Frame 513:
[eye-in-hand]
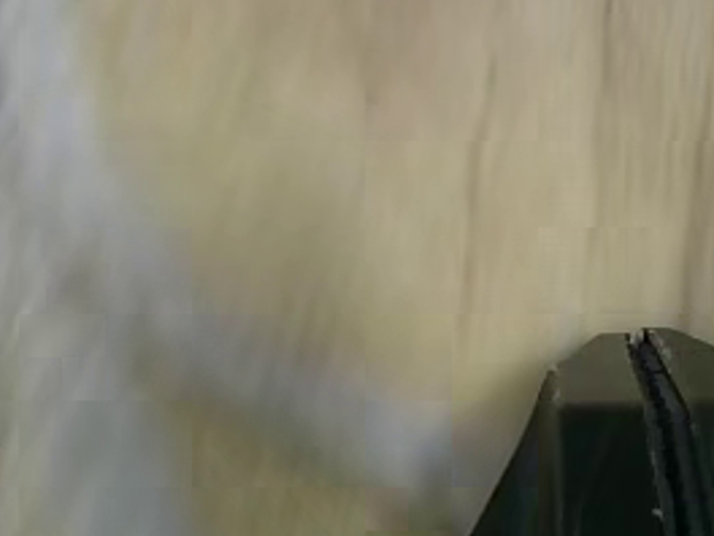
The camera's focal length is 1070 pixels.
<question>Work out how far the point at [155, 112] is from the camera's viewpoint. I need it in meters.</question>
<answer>around 0.100 metres</answer>
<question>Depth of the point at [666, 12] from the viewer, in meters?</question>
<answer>around 0.107 metres</answer>
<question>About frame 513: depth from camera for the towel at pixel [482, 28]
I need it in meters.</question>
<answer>around 0.109 metres</answer>
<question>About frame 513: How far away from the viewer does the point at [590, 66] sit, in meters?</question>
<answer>around 0.106 metres</answer>
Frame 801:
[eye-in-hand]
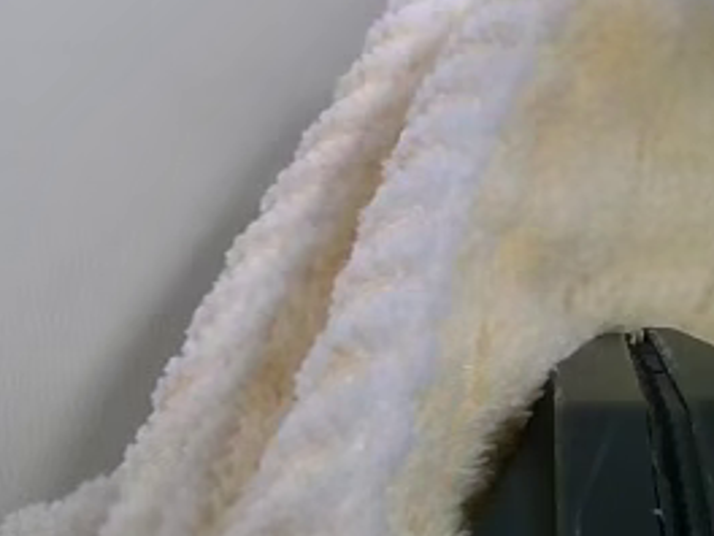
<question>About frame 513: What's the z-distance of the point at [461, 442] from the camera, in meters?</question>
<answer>around 0.088 metres</answer>
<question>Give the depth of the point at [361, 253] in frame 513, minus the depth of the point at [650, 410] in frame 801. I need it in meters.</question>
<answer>0.020 metres</answer>
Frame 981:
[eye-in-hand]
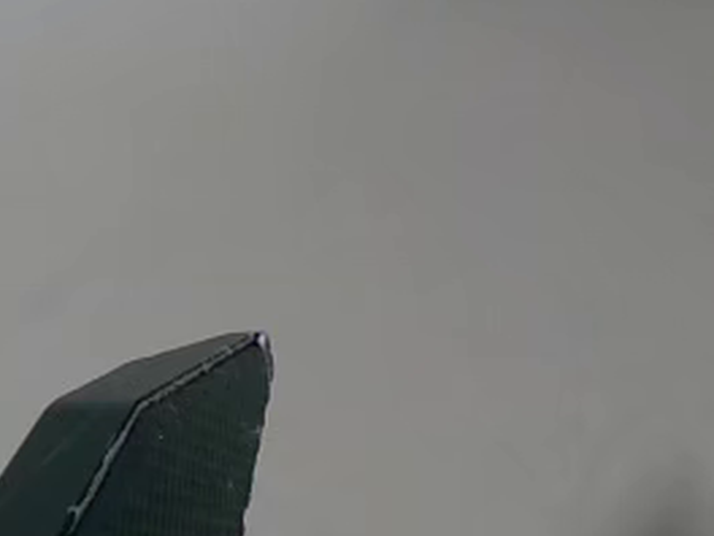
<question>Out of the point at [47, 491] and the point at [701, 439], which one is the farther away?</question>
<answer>the point at [701, 439]</answer>
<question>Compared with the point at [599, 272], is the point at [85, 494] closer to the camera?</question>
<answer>yes</answer>
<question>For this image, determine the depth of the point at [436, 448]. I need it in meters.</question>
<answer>around 0.142 metres</answer>
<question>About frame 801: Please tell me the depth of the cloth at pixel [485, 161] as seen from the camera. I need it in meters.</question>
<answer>around 0.090 metres</answer>
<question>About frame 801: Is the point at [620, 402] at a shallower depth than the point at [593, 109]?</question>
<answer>yes</answer>
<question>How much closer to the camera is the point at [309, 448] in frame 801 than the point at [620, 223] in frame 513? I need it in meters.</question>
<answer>0.027 metres</answer>
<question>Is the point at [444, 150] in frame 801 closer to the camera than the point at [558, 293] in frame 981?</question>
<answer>yes</answer>
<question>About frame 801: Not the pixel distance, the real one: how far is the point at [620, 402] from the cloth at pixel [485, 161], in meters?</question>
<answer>around 0.025 metres</answer>
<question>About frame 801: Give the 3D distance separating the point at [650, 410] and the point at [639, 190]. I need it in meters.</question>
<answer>around 0.032 metres</answer>
